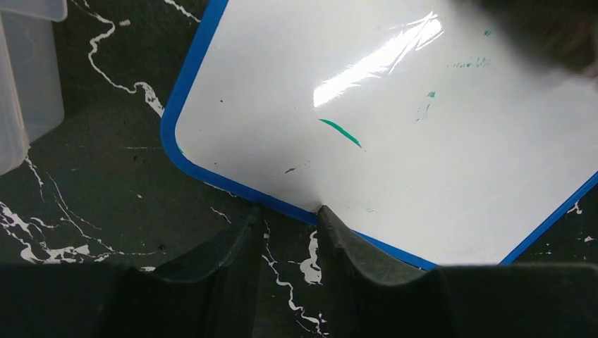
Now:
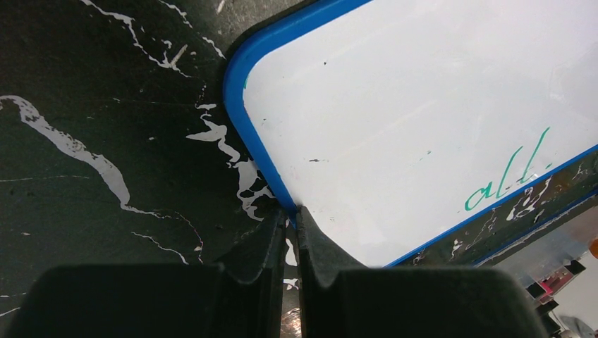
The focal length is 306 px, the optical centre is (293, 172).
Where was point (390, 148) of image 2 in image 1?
[453, 139]
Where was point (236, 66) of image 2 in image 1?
moved
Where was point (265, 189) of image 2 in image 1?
moved
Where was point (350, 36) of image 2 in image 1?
[385, 22]
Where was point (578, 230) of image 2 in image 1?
out of view
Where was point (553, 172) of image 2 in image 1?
out of view
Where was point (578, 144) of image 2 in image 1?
out of view
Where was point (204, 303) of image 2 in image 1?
on the gripper
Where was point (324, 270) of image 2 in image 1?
on the gripper
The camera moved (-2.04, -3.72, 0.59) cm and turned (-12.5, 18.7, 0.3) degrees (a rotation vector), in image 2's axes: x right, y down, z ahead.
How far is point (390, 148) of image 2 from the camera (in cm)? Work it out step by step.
Match in image 1: (453, 139)
Lens distortion: small
With the camera's turn undone = (453, 139) rotated by (12.5, -18.7, -0.3) degrees = (345, 75)
Shift in y = 75 - 148 = -73 px
Pixels from centre = 75 - 172 = -97 px
Depth = (focal length * move down - pixels from centre * move ahead) / shift = (306 * (-3.72) - (-97) * 0.59) / (-73) = (-1138.32 - (-57.23)) / (-73) = -1081.09 / (-73) = 14.8 cm
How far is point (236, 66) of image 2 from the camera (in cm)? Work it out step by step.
Match in image 1: it moved, so can't triangulate
Depth ~ 9.2 cm
